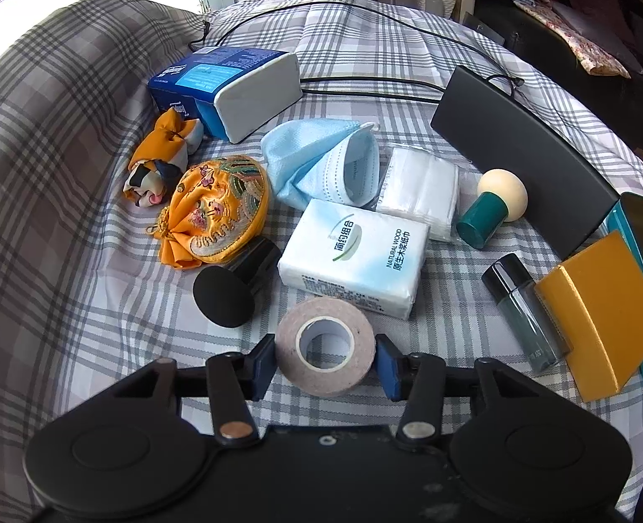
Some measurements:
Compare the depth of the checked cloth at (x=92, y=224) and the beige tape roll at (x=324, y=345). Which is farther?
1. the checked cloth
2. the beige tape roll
1
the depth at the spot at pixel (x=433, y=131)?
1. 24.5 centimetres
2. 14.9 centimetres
1
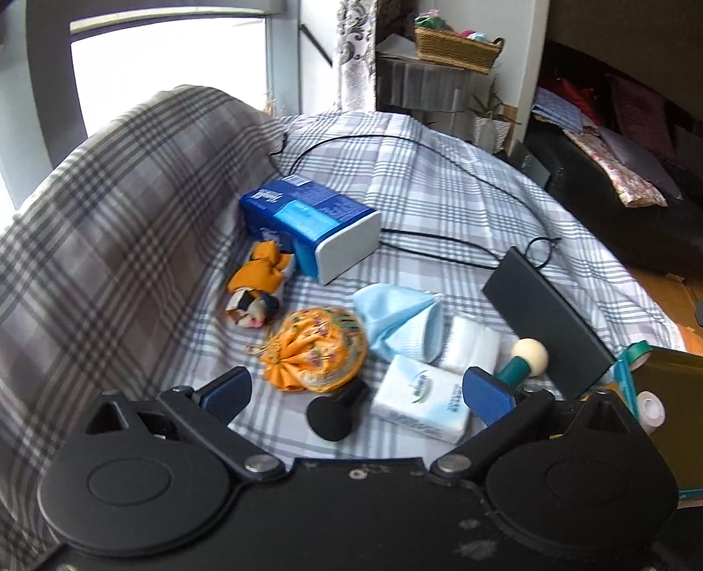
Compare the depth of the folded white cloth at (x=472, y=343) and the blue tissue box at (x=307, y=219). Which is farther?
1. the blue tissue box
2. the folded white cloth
1
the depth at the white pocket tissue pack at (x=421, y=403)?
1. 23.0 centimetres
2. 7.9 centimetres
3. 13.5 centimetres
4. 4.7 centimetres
1
